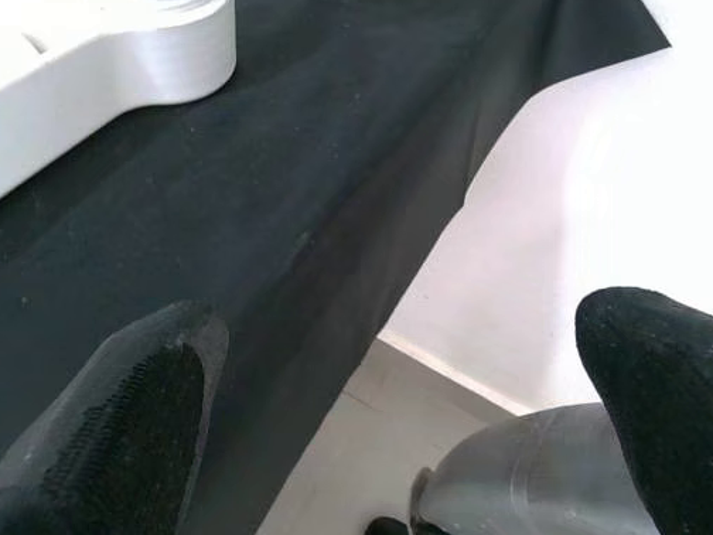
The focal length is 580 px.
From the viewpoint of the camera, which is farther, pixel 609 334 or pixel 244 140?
pixel 244 140

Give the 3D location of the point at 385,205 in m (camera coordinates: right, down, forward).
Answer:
(0.014, -0.028, 0.257)

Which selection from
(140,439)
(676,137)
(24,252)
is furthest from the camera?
(676,137)

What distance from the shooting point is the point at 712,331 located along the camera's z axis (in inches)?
3.00

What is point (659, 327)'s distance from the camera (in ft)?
0.265

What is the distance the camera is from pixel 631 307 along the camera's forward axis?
3.50 inches

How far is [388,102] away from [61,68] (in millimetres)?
130

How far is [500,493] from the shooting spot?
0.406 meters

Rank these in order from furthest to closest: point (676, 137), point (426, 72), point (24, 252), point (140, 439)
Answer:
1. point (676, 137)
2. point (426, 72)
3. point (24, 252)
4. point (140, 439)

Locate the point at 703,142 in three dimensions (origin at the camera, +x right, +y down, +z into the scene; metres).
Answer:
(0.298, -0.107, 0.477)

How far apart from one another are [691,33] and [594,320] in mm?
444

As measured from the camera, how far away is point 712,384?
6.9 cm

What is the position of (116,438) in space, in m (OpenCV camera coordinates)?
(-0.028, 0.020, 0.067)

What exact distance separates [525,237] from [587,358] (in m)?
0.572

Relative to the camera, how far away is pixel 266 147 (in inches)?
9.03

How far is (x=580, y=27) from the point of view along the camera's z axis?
16.87 inches

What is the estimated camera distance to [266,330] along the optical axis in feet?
0.666

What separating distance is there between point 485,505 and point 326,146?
315 mm

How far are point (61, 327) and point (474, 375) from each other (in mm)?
807

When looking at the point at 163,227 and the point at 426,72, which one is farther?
the point at 426,72

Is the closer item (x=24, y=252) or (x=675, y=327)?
(x=675, y=327)

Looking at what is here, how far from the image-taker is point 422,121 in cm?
26.4

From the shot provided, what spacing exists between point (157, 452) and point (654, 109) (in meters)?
0.519
